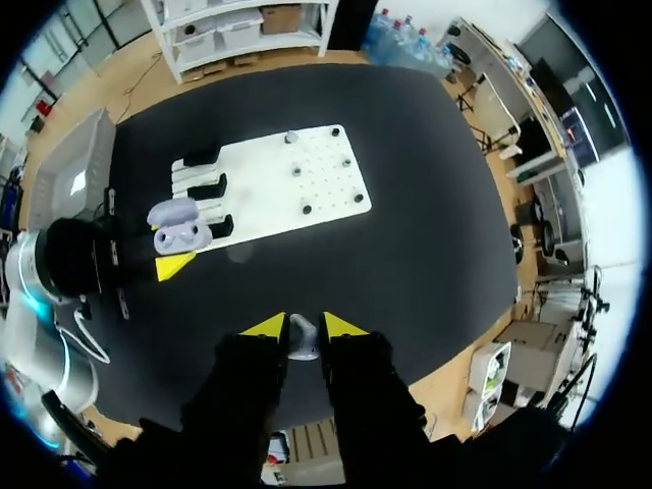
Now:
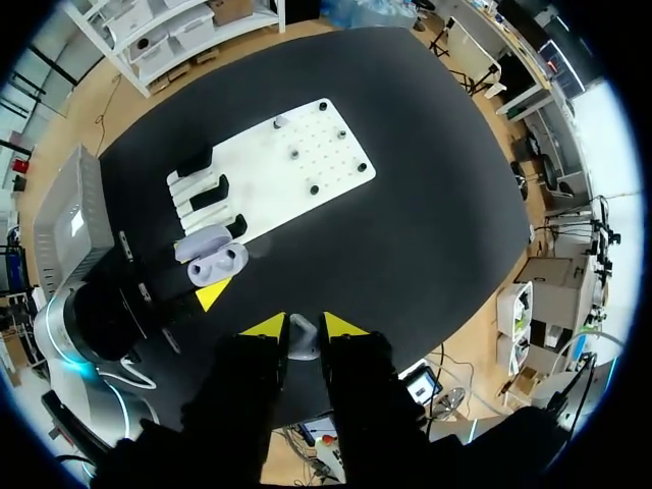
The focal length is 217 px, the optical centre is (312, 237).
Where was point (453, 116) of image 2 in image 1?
[461, 167]
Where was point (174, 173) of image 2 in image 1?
[180, 161]
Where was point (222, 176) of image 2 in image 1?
[223, 175]
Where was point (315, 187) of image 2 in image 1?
[308, 207]
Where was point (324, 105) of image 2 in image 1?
[337, 131]
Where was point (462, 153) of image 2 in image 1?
[462, 204]
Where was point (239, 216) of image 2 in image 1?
[228, 216]
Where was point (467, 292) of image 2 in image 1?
[440, 342]
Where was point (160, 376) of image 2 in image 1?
[115, 350]
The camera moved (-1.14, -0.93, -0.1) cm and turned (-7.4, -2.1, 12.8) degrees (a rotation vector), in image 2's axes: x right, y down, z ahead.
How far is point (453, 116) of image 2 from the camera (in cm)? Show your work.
In image 1: (461, 167)
Lens distortion: too large to triangulate
Depth ≈ 32.8 cm
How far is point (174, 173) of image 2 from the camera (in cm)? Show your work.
In image 1: (180, 161)
Lens distortion: too large to triangulate
Depth ≈ 28.3 cm
